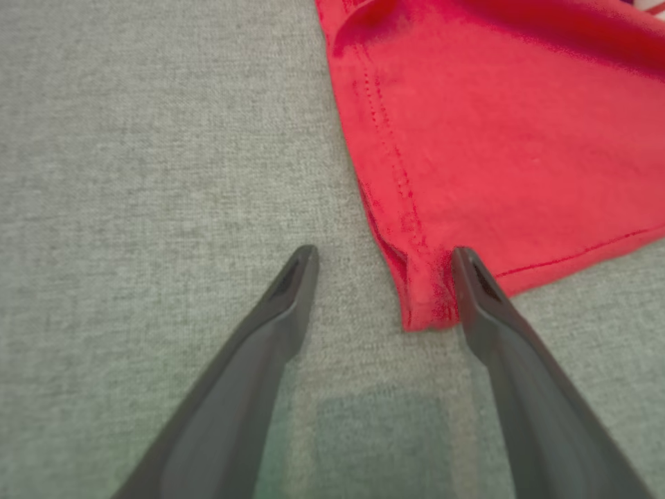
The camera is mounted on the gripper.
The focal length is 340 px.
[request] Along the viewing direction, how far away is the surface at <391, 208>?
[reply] 101 mm
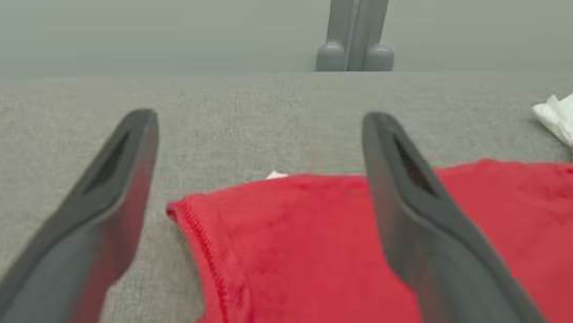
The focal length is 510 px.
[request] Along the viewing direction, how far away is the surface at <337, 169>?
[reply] 312 mm
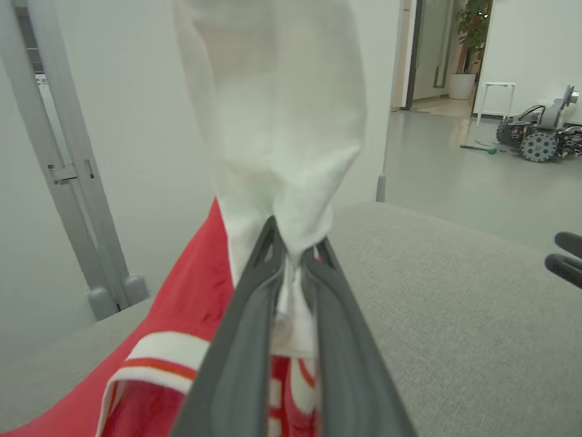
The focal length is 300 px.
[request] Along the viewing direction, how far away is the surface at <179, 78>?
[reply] 563 mm
